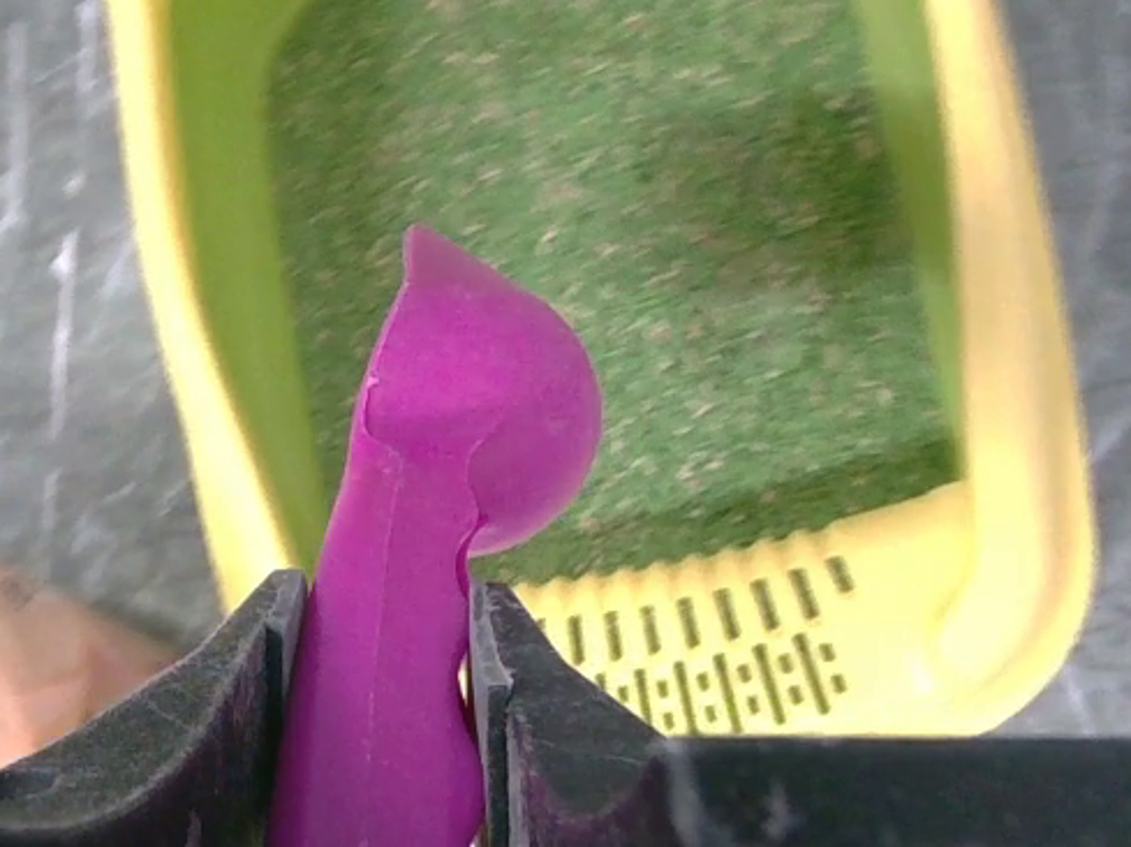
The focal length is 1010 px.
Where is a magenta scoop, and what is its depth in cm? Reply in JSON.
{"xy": [475, 436], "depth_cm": 16.9}
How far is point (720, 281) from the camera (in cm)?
37.8
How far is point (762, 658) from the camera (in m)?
0.31
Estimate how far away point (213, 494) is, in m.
0.33
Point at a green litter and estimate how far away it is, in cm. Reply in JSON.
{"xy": [570, 89], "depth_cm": 39.6}
